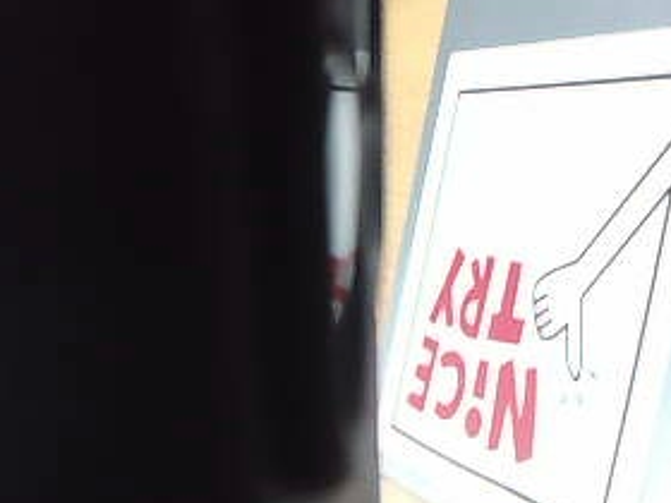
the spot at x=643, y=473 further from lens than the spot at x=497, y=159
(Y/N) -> N
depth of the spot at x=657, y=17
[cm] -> 18.5 centimetres
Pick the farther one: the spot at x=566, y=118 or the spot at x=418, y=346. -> the spot at x=418, y=346
